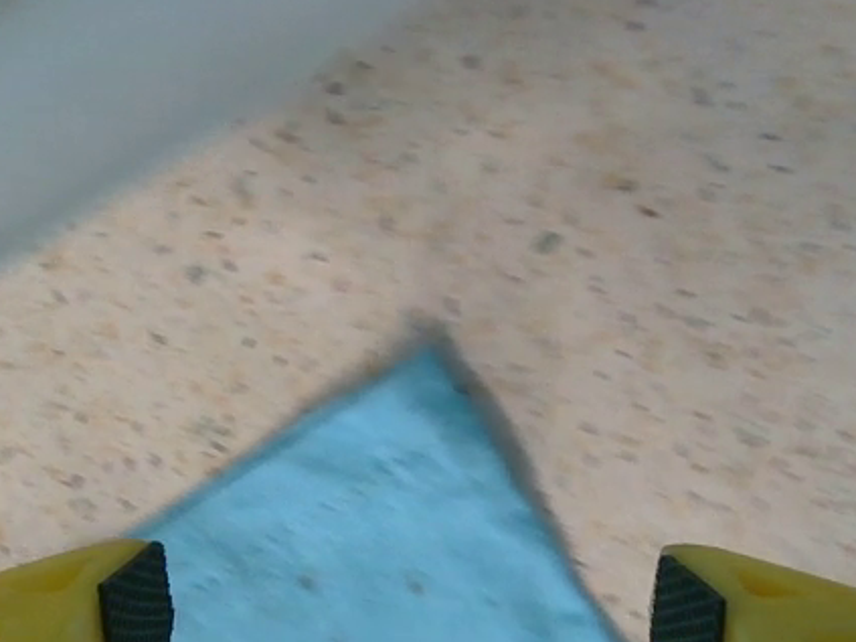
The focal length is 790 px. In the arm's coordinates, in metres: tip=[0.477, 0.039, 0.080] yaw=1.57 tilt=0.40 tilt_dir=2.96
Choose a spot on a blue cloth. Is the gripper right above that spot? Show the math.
Blue cloth: pixel (387, 620)
Where the gripper would land: (383, 437)
Gap right in the image ≈ 0.000 m
Gap up in the image ≈ -0.039 m
Image right, in the arm's axes = (cos(yaw), sin(yaw)) = (cos(1.57), sin(1.57)) = (0.001, 1.000)
Image up, in the arm's axes = (-sin(yaw), cos(yaw)) = (-1.000, 0.001)
Move = gap right × image right + gap up × image up = 0.000 × (0.001, 1.000) + (-0.039) × (-1.000, 0.001) = (0.039, 0.000) m
Target = tip + move = (0.477, 0.039) + (0.039, 0.000) = (0.516, 0.039) m
Length of the move = √(0.039² + 0.000²) = 0.039 m
Lined up (within 0.02 m)? 0.039 ≥ 0.02, so no
